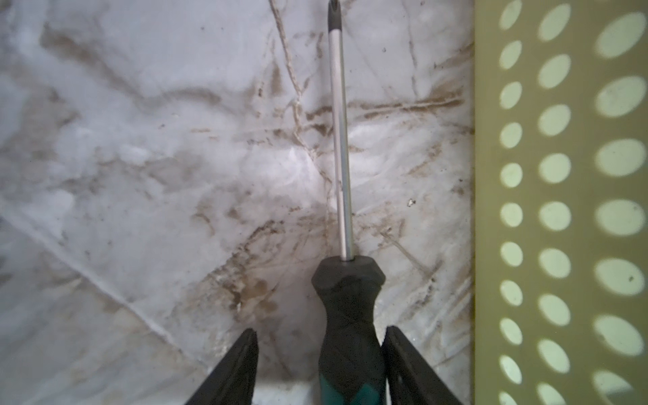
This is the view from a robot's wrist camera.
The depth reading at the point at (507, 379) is 4 inches.
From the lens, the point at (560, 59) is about 3 inches away.
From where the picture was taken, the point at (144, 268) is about 4 inches away.
